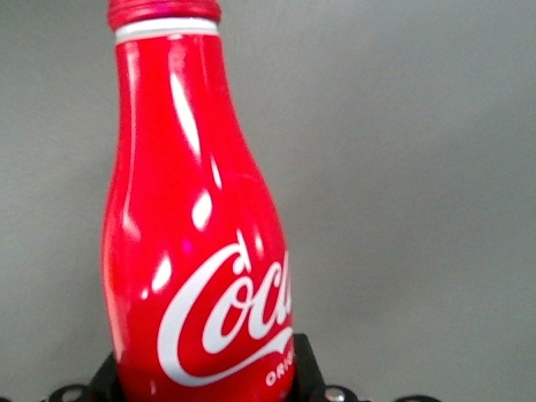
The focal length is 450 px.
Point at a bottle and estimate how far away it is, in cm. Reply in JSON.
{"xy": [195, 262], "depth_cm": 9.9}
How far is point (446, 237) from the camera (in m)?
0.303
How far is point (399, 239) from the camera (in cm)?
30.0
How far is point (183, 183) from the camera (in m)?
0.101
